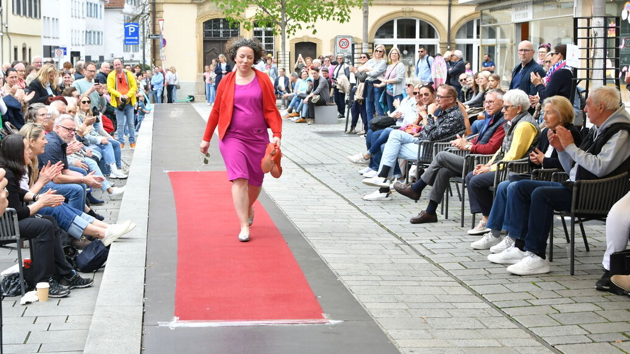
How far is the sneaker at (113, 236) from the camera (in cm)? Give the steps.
Opposite edges: (104, 245), (127, 226)
True span across the view ≈ 24.0 cm
Span in pixels = √((127 − 104)² + (245 − 226)²) = 30 px
Focal length ≈ 980 px
Distance = focal length × true span ÷ span in pixels = 980 × 24.0 ÷ 30 = 784.0 cm
